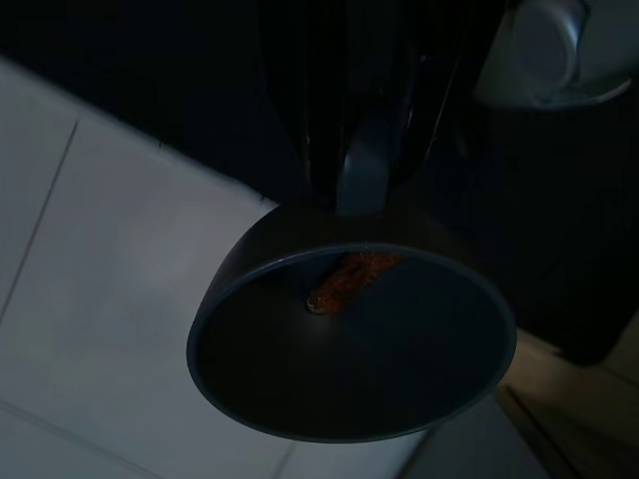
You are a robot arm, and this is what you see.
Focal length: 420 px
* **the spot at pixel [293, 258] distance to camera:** 0.084 meters
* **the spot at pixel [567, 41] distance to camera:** 0.296 meters
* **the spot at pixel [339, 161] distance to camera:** 0.078 meters
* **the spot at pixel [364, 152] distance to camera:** 0.079 meters
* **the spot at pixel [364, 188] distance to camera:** 0.083 meters
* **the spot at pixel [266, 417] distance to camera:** 0.136 meters
